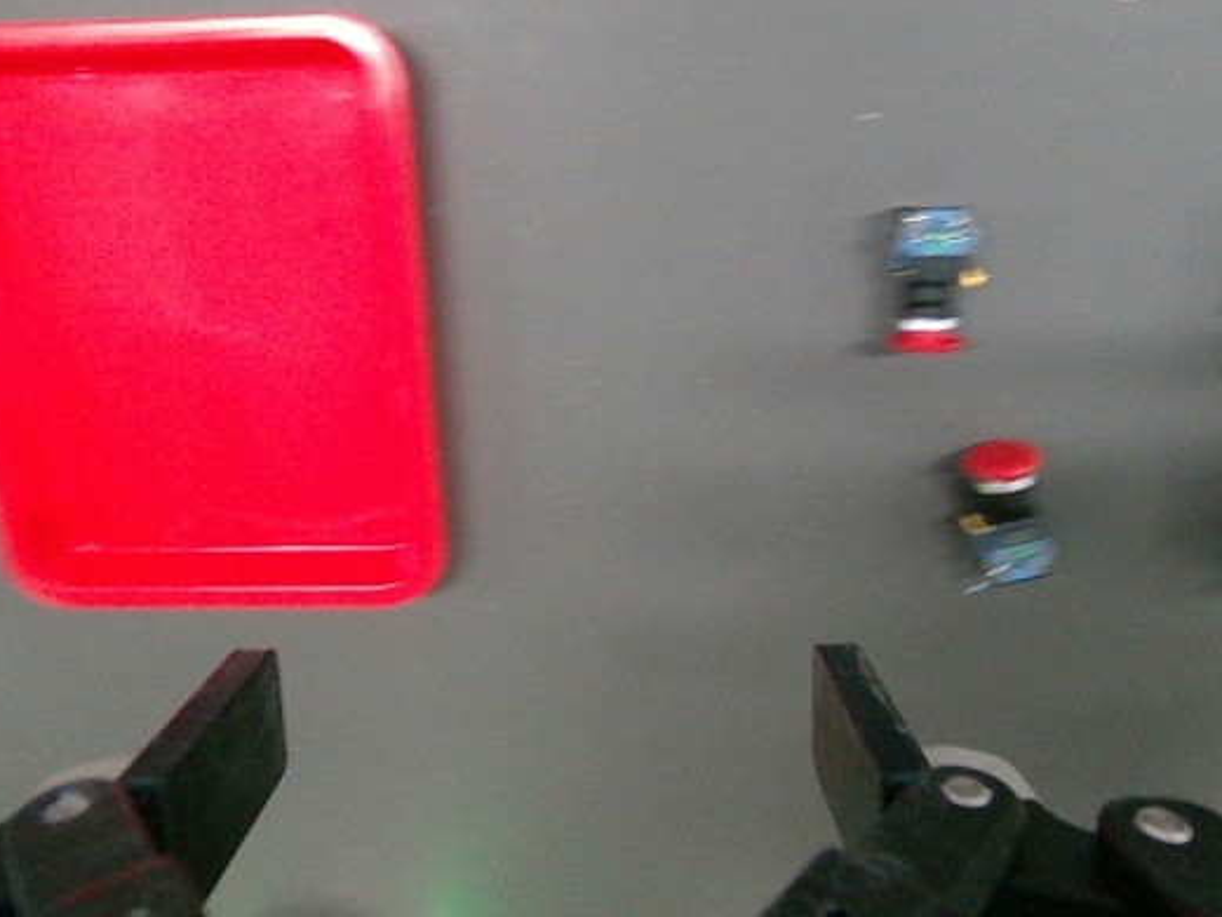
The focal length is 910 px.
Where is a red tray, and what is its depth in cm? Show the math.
Position in the image: (170, 205)
Edges: (147, 23), (192, 602)
Size in the image = sqrt((192 - 147)^2 + (602 - 23)^2) = 581 px
Actual size ≈ 33.1 cm
Depth = focal length * actual size / size in the image = 910 * 33.1 / 581 = 51.8 cm
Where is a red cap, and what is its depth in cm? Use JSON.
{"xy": [1002, 459], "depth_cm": 51.4}
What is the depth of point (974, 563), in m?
0.55
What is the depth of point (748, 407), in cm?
53.2
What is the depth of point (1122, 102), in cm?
48.1
